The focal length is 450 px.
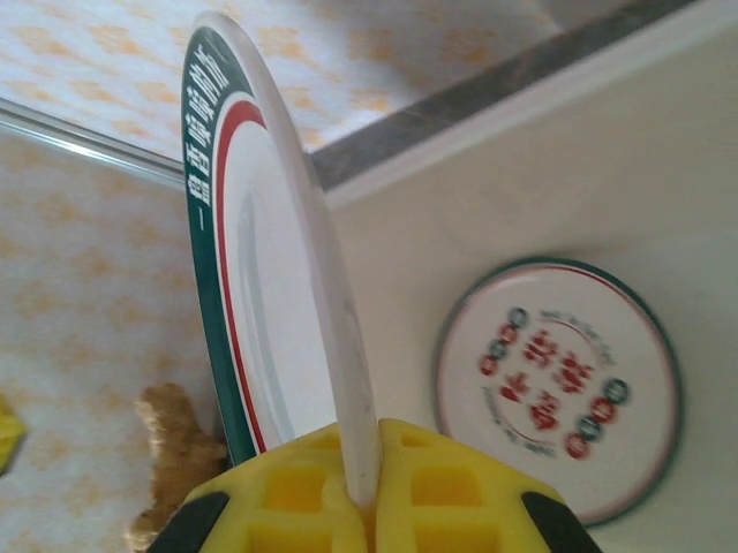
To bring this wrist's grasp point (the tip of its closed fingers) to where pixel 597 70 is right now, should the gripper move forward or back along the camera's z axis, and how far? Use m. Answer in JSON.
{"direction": "forward", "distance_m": 0.073}

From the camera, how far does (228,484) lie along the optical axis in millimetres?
66

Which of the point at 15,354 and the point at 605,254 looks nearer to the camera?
the point at 605,254

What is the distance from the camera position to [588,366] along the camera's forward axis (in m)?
0.30

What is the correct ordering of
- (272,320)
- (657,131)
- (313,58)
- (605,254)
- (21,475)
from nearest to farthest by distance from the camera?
(272,320) → (657,131) → (605,254) → (313,58) → (21,475)

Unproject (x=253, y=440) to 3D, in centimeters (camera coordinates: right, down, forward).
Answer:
(-5.3, 7.3, 19.6)

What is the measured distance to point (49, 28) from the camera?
1.562 feet

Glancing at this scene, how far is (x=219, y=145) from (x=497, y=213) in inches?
7.25

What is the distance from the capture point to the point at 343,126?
1.975 feet

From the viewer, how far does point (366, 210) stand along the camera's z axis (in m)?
0.28

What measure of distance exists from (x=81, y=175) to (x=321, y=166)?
396 mm

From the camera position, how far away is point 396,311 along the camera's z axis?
0.37m

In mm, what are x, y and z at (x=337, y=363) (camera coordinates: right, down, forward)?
(-5, 13, 65)

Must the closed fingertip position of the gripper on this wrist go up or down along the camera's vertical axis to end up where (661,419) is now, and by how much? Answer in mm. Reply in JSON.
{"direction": "down", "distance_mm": 49}

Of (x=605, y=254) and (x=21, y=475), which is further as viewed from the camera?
(x=21, y=475)

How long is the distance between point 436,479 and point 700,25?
0.17 metres

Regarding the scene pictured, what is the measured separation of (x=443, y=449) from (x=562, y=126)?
16.0 cm

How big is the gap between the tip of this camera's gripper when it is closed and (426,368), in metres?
0.29

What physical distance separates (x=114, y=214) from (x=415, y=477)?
815mm

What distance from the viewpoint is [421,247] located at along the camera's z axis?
1.100ft

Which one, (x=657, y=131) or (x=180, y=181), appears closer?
(x=657, y=131)

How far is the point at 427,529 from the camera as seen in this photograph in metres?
0.06

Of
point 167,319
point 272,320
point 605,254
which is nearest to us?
point 272,320

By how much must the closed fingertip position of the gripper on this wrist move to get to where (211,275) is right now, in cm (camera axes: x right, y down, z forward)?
(-7.2, -3.4, 10.5)

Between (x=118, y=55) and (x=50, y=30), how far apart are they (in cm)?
6.4

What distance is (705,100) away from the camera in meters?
0.18

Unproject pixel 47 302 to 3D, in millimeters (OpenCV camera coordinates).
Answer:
(-494, 45, 676)
